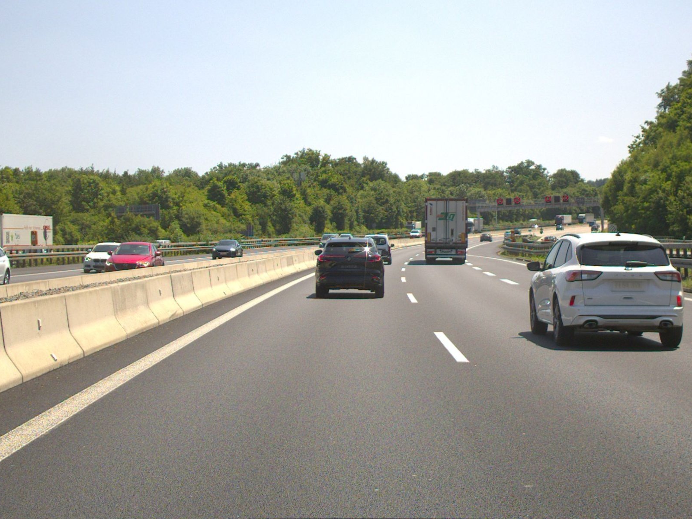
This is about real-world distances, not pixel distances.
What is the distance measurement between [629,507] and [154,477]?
2973mm

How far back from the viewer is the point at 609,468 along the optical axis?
9928mm

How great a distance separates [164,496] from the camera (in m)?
8.78

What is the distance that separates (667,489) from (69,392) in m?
7.23

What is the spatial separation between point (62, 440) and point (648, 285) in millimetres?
10401

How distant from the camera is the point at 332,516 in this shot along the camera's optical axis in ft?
27.1

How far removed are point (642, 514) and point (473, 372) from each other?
878 centimetres

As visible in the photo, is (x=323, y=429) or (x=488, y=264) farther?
(x=488, y=264)

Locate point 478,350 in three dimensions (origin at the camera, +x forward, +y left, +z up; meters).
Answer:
(20.31, -1.82, -1.24)

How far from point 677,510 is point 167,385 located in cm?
787

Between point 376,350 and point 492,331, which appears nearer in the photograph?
point 376,350

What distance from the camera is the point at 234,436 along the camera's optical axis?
11427 millimetres

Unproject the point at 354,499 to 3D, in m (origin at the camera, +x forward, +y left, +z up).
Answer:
(8.76, -0.05, -1.41)

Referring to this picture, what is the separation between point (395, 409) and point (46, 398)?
3.31m

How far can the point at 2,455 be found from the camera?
34.0 ft

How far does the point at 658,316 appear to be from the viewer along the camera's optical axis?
19555 millimetres

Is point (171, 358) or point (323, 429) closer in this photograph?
point (323, 429)

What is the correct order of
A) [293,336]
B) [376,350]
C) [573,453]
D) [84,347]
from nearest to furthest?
[573,453], [84,347], [376,350], [293,336]

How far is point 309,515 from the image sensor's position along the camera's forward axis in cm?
834

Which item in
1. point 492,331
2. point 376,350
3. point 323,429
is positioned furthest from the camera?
point 492,331

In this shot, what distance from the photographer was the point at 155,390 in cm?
1484

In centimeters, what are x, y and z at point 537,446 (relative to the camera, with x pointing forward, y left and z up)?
(1099, -142, -138)

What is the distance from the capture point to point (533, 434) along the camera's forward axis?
11.8 m
